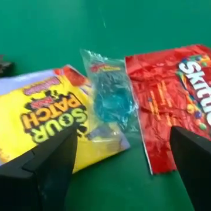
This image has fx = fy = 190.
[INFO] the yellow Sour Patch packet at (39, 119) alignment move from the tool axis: 51 millimetres left; 6 millimetres up
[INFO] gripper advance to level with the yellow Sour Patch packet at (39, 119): 10 millimetres
